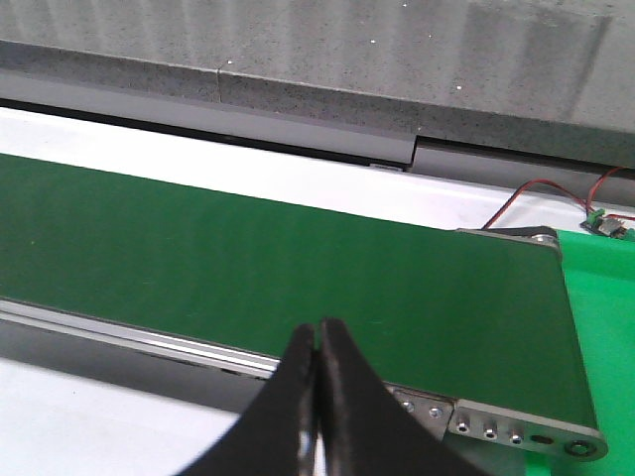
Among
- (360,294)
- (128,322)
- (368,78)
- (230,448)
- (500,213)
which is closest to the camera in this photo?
(230,448)

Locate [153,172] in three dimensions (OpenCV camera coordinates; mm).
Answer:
(-182, -61, 554)

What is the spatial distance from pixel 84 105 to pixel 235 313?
1.462 ft

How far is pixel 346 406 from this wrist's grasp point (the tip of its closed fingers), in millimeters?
39

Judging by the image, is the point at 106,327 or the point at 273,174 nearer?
the point at 106,327

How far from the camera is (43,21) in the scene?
2.102 ft

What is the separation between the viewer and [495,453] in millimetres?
290

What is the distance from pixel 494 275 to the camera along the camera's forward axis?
13.86 inches

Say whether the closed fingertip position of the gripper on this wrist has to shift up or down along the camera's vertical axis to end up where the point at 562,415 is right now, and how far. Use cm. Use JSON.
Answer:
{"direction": "down", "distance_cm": 7.1}

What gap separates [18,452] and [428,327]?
26.9cm

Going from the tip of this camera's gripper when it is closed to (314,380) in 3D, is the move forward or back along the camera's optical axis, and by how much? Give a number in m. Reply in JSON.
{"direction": "back", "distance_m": 0.028}

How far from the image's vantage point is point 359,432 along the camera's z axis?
7.0 cm

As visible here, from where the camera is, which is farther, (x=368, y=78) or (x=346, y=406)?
(x=368, y=78)

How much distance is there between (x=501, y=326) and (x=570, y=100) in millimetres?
335

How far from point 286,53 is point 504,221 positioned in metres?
0.32

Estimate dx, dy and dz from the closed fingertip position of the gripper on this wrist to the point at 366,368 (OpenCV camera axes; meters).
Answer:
(0.007, -0.006, -0.026)

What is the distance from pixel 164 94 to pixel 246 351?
15.51 inches

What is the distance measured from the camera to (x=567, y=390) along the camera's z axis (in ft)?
0.92

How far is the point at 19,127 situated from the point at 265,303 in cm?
47.2

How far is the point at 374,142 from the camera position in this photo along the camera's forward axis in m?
0.57

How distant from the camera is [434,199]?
536 mm

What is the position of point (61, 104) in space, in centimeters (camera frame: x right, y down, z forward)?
(-32.5, -15.6, 63.1)

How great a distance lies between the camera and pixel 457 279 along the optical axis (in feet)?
1.14

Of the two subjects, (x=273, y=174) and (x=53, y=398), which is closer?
(x=53, y=398)

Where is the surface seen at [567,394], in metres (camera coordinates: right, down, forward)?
(0.143, 0.095, 0.280)

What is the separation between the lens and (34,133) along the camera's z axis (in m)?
0.60

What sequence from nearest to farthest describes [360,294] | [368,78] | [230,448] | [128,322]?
1. [230,448]
2. [128,322]
3. [360,294]
4. [368,78]
